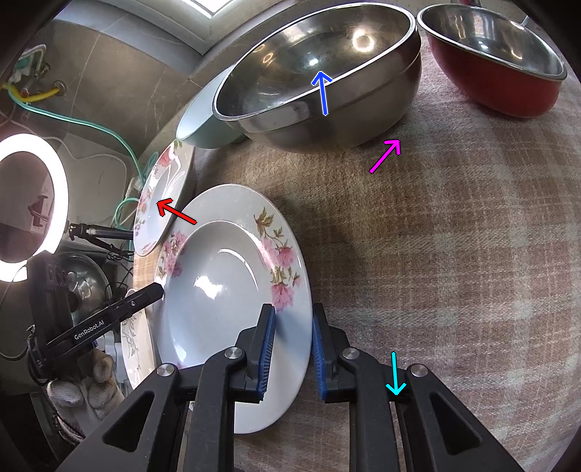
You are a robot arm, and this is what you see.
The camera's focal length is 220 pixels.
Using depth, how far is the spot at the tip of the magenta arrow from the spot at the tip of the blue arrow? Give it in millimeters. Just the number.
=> 83
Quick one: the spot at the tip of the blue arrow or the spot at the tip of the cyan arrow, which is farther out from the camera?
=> spot at the tip of the blue arrow
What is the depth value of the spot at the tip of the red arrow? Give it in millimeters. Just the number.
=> 304
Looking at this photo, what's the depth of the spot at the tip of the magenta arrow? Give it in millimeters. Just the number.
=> 122
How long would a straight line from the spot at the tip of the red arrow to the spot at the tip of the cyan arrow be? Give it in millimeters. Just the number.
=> 366
